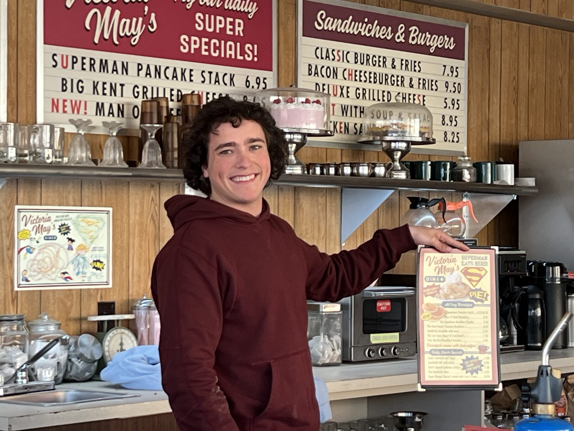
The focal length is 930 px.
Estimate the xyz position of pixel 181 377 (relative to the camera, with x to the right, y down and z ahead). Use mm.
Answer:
(-221, 337, 1937)

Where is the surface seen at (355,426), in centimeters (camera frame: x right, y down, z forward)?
(28, 86, 379)

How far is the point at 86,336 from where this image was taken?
3.43 meters

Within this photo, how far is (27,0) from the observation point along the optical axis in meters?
3.44

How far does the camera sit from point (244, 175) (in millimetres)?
2176

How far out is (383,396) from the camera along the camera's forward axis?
421 cm

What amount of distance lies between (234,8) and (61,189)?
1.14 metres

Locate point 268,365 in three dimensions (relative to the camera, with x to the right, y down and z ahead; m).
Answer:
(-0.04, 0.34, 2.09)

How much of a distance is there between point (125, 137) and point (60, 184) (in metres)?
0.34

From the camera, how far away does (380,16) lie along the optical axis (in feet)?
15.0

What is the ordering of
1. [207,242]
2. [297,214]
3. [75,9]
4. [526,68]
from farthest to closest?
1. [526,68]
2. [297,214]
3. [75,9]
4. [207,242]

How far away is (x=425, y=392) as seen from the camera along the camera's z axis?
3939mm

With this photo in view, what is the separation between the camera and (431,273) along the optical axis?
2.54m

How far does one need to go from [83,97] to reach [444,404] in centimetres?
193

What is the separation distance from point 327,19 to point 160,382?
201 cm

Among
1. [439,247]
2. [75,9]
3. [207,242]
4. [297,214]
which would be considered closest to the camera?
[207,242]

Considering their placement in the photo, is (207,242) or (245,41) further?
(245,41)

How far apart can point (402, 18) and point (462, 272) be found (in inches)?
93.4

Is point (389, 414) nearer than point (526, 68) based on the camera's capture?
Yes

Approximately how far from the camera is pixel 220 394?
1.98 meters

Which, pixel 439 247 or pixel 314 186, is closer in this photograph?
pixel 439 247

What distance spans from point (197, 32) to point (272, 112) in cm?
47

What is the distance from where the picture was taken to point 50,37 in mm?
3484
